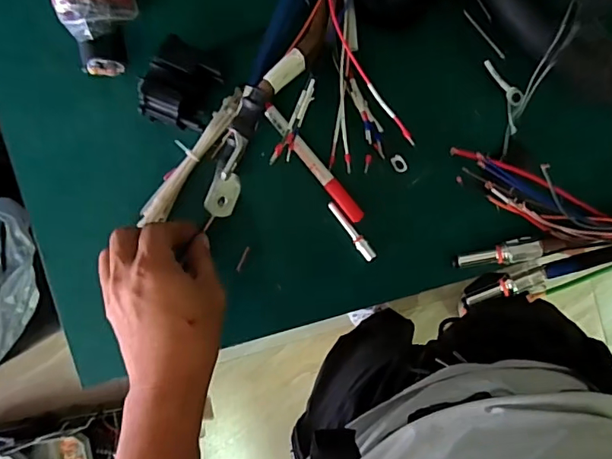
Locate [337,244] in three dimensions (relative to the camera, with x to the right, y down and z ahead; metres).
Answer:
(0.026, 0.012, 0.412)

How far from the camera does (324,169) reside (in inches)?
16.00

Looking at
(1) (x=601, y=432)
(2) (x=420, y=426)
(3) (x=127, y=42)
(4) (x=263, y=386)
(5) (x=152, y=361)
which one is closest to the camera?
(1) (x=601, y=432)

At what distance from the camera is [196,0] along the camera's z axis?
16.40 inches

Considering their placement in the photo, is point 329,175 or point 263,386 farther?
point 263,386

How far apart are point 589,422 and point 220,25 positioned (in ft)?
1.263

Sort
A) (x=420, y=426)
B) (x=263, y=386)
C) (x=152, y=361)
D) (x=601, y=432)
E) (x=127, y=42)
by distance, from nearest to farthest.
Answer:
(x=601, y=432), (x=420, y=426), (x=152, y=361), (x=127, y=42), (x=263, y=386)

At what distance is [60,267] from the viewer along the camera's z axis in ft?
1.385

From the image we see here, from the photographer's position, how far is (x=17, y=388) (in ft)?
4.448

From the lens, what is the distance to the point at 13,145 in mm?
418

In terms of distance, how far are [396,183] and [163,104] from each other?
7.35 inches

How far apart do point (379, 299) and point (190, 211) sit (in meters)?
0.170

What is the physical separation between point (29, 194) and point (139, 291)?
0.504ft

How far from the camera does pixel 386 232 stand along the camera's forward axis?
410 millimetres

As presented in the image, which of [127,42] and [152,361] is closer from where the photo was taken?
[152,361]

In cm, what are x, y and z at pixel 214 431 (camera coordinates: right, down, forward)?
(-22.4, 49.6, 125.9)

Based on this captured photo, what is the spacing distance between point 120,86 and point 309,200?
0.175m

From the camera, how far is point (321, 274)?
0.416m

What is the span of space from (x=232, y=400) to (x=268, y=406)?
9.3cm

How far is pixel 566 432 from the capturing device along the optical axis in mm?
267

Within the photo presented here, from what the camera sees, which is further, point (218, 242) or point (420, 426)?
point (218, 242)

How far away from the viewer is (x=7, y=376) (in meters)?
1.346

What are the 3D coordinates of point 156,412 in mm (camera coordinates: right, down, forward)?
(-93, 114, 323)
